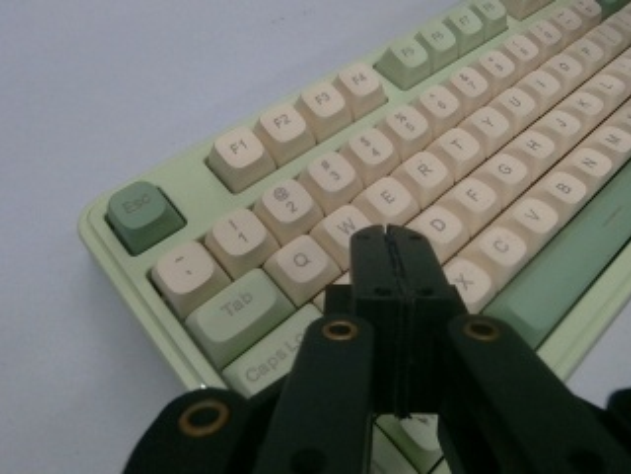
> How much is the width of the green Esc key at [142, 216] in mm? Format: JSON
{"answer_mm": 19}
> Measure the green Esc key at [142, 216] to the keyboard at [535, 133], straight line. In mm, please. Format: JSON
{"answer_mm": 146}
